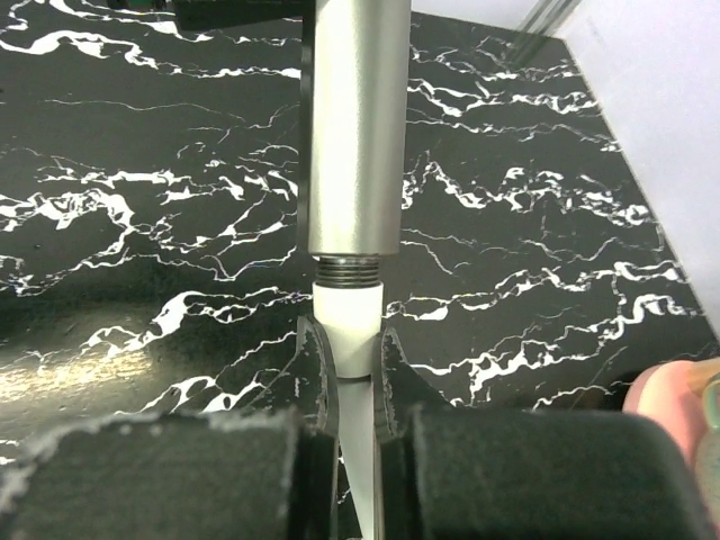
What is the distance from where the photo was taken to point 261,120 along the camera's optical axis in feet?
1.164

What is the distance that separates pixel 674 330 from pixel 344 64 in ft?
1.542

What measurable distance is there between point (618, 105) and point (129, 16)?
1.772 feet

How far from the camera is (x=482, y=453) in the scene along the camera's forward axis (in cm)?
3.2

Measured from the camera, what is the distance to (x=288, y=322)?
298 millimetres

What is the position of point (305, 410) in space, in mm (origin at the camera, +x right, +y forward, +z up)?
(-10, 78, -24)

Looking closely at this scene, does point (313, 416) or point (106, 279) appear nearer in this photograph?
point (313, 416)

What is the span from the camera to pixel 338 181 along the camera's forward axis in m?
0.125

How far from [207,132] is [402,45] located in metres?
0.245

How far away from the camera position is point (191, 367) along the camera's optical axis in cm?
26.5

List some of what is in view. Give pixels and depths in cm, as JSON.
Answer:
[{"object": "threaded silver handle", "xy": [357, 123], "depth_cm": 12.4}]

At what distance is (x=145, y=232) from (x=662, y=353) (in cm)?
46.6

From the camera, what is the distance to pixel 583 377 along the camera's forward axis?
376 mm

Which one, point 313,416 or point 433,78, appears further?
point 433,78

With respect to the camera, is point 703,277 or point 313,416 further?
point 703,277

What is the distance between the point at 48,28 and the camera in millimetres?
316

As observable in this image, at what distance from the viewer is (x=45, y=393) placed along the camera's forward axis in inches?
9.16

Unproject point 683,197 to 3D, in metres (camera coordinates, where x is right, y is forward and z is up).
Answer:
(0.356, 0.486, 0.086)
